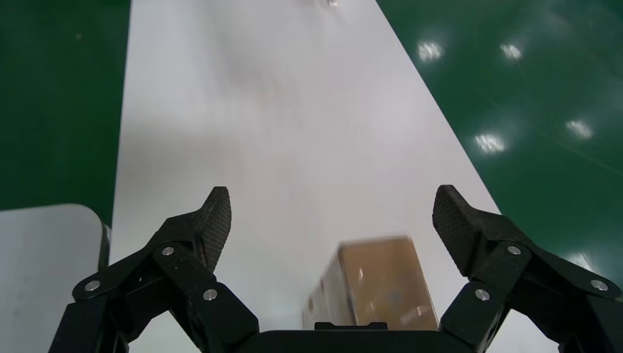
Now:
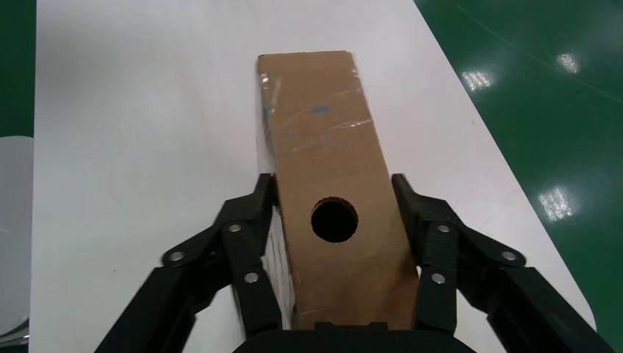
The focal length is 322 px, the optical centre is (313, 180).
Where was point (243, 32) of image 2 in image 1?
[290, 147]
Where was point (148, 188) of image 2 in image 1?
hidden
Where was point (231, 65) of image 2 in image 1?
[280, 178]
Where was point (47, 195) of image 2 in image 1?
hidden
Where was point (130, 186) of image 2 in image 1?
hidden
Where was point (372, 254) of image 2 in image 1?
out of view
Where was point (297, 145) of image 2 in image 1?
hidden
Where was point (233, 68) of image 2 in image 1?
[281, 181]
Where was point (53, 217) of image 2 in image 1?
hidden
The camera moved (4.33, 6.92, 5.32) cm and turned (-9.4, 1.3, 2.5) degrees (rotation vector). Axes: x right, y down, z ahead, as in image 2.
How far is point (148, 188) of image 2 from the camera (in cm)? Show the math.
Match in image 1: hidden, so can't triangulate
Depth ≈ 33.5 cm
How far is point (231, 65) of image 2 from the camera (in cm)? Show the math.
Match in image 1: (280, 178)
Lens distortion: small
Without the rotation = (280, 178) rotated by (9.4, -1.3, -2.5) degrees = (271, 126)
Disparity in y = 126 − 65 = 61 px
Pixels from centre = 126 − 180 = -54 px
Depth = (focal length × move down − pixels from centre × move ahead) ÷ disparity = (322 × 6.92 − (-54) × 5.32) ÷ 61 = (2228.24 − (-287.28)) ÷ 61 = 2515.52 ÷ 61 = 41.2 cm
